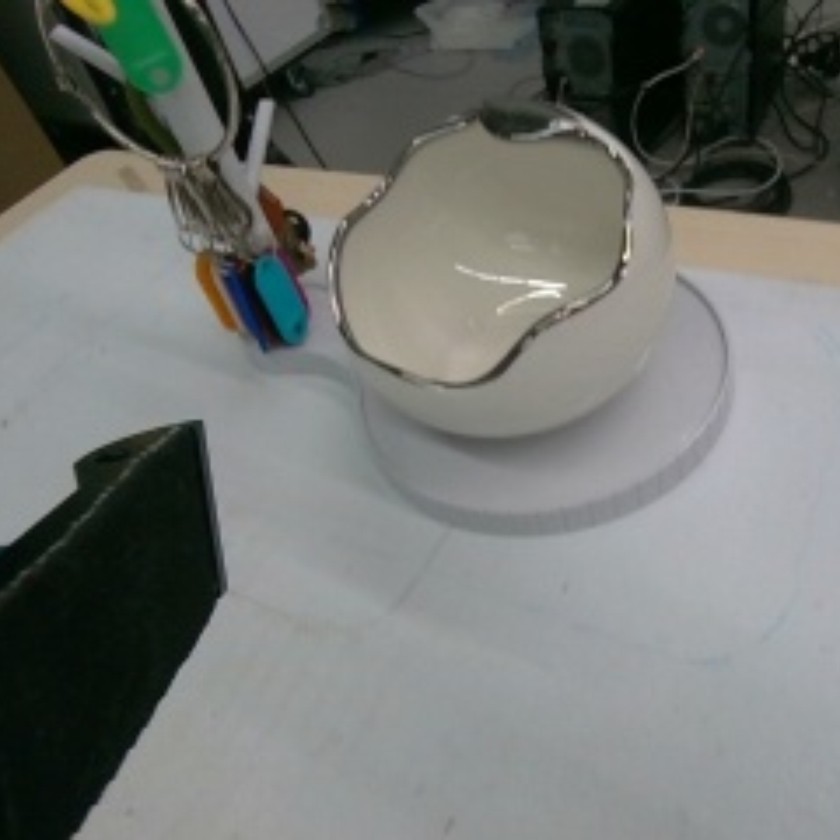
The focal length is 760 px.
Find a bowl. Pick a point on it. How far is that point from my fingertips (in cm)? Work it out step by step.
Where the fingertips would meet: pixel (557, 463), depth ≈ 11.2 cm
Bowl: pixel (509, 285), depth ≈ 34.6 cm
Ahead = object depth - fingertip depth = 34.6 - 11.2 = 23.4 cm
Right of the fingertips ≈ -0.3 cm
Down from the fingertips ≈ -6.7 cm
Distance = sqrt(ahead^2 + right^2 + down^2) = sqrt(23.4^2 + (-0.3)^2 + (-6.7)^2) = 24.3 cm
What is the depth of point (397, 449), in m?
0.32
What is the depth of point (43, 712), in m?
0.06
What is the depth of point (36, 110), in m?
2.14
